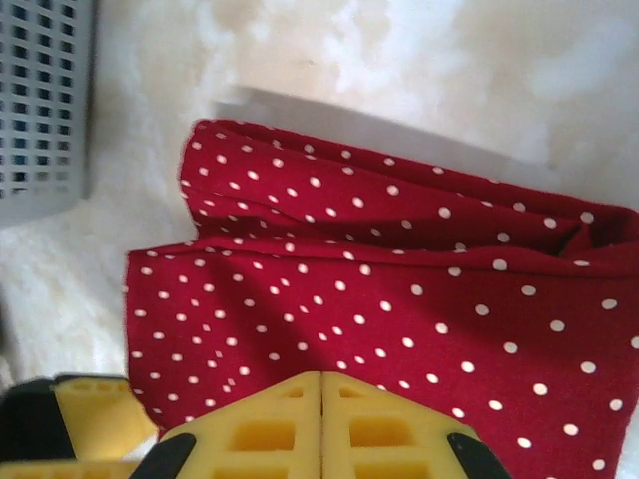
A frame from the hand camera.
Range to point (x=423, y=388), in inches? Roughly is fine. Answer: Approximately 5 in.
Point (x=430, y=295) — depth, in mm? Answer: Approximately 122 mm.
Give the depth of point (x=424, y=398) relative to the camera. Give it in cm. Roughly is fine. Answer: Approximately 13 cm.
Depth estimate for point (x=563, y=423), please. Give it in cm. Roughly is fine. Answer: Approximately 11 cm.
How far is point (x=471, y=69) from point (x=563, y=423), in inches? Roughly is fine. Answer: Approximately 4 in.
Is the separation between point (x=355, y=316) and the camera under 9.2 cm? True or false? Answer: False.
